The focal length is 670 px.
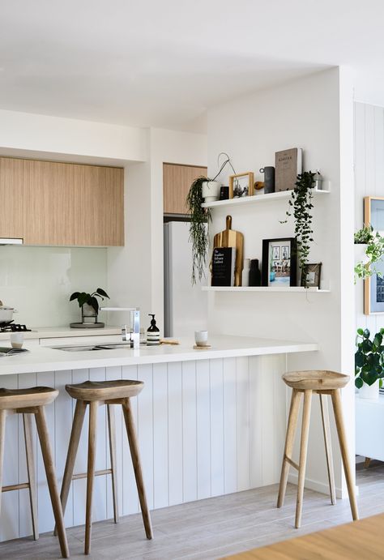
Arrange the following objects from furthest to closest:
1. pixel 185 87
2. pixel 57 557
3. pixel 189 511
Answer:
pixel 185 87
pixel 189 511
pixel 57 557

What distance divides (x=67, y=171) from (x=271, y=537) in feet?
11.3

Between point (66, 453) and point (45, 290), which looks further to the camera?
point (45, 290)

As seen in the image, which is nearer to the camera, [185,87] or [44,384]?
[44,384]

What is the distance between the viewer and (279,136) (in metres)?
4.36

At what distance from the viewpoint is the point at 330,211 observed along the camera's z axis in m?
4.01

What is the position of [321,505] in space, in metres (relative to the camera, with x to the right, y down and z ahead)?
(0.73, 1.28, 3.78)

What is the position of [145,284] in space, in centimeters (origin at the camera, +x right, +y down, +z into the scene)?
(-39, 3, 552)

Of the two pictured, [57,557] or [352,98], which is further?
[352,98]

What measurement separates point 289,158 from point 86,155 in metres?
1.80

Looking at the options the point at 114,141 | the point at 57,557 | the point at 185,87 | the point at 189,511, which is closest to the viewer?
the point at 57,557

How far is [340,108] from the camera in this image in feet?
13.0

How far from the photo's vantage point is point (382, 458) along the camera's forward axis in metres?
4.32

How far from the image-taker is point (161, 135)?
5.50 meters

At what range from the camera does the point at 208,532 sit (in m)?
3.38

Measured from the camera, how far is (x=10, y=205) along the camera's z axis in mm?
5273

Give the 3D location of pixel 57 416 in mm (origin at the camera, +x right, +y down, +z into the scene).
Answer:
(-699, 709, 3455)

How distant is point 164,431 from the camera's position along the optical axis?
3803mm

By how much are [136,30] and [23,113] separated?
6.06 ft

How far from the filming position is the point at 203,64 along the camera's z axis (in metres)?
3.89

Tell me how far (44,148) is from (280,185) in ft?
6.28

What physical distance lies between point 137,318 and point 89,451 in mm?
1027

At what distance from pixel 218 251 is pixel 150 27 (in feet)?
5.83
